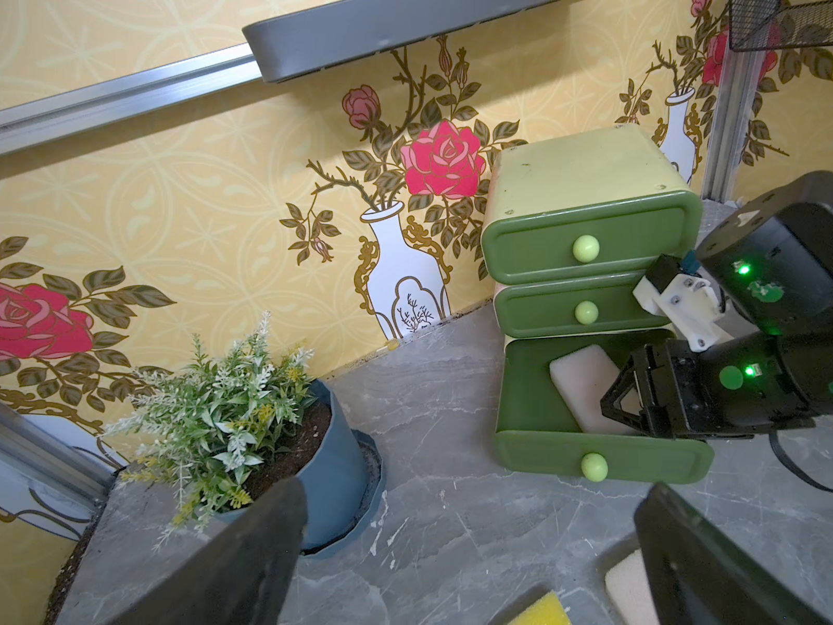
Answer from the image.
To line up with the gripper, the potted plant should be shifted sideways, as seen in the image, to the right.
The answer for where the green drawer at pixel (533, 309) is vertically in the image relative to the potted plant is up.
The green drawer at pixel (533, 309) is out of line with the gripper, and to fix that it must be moved in the image to the left.
The horizontal direction the round light green knob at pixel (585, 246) must move in the image to reach the potted plant is left.
In image terms, the vertical direction the potted plant must move to reach the round light green knob is up.
